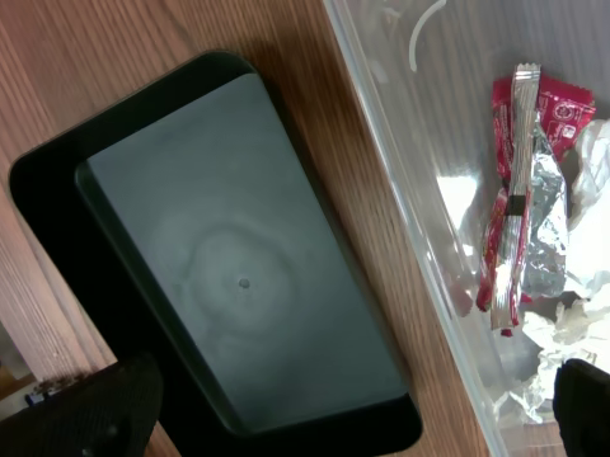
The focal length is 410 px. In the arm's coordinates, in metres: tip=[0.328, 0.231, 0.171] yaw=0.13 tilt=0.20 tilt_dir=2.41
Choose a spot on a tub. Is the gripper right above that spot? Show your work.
Tub: at (435, 217)
Going straight down, the gripper lands at: (394, 198)
Error right in the picture ≈ 0.026 m
Error up in the picture ≈ -0.011 m
Picture right, in the arm's axes = (cos(yaw), sin(yaw)) = (cos(0.13), sin(0.13)) = (0.992, 0.130)
Picture up, in the arm's axes = (-sin(yaw), cos(yaw)) = (-0.130, 0.992)
Move = error right × picture right + error up × picture up = 0.026 × (0.992, 0.130) + (-0.011) × (-0.130, 0.992) = (0.027, -0.008) m
Target = tip + move = (0.328, 0.231) + (0.027, -0.008) = (0.355, 0.223) m
Length of the move = √(0.027² + (-0.008)²) = 0.028 m
Lined up (within 0.02 m)? 0.028 ≥ 0.02, so no
